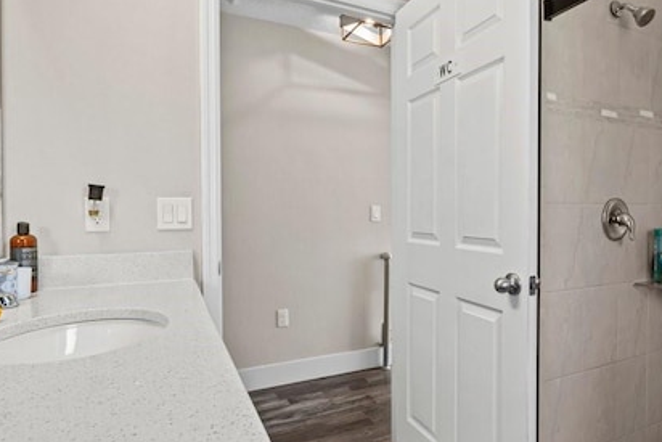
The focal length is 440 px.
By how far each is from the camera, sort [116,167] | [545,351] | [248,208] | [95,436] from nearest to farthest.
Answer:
[95,436] < [545,351] < [116,167] < [248,208]

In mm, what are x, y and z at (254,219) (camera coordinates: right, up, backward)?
(-473, 9, -2870)

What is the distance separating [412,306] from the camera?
6.00ft

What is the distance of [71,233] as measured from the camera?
158 cm

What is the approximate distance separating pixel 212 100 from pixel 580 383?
1.69 m

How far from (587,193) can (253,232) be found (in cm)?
200

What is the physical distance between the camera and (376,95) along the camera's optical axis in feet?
10.4

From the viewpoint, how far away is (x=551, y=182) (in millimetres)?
1377

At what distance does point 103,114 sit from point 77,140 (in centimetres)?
12

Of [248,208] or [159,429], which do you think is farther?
[248,208]

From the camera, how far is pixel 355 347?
10.2ft

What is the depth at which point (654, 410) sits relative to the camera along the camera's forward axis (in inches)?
63.8

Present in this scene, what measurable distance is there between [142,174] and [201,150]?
0.73 feet

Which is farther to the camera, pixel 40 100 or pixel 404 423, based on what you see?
pixel 404 423

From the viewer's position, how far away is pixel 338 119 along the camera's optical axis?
305 cm

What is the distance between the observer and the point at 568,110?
1402 mm

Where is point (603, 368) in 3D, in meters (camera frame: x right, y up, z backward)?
(1.00, -0.54, -1.50)

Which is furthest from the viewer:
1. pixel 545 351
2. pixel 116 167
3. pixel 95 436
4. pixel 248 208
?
pixel 248 208

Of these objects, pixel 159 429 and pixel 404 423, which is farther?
pixel 404 423

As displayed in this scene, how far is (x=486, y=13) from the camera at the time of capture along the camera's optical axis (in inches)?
53.0

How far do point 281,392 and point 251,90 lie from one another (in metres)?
1.91

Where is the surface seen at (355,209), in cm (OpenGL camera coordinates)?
(19, 8, -312)

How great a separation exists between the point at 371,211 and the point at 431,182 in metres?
1.49
